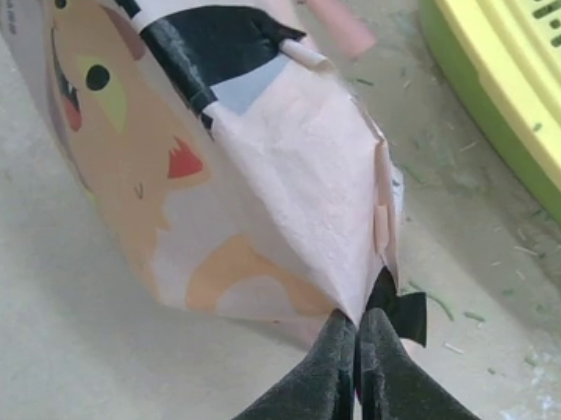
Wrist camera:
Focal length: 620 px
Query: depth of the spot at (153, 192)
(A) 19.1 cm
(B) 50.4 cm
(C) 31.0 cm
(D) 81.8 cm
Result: (A)
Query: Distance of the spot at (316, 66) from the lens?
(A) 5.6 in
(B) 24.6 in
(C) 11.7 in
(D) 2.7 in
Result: (A)
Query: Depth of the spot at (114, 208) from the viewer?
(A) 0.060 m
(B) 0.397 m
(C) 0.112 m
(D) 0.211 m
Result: (D)
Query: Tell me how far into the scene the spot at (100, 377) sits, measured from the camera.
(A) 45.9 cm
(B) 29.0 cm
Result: (B)
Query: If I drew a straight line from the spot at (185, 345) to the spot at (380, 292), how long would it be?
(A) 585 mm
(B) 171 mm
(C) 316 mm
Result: (B)
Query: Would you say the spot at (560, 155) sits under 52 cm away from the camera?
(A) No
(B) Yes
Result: (B)
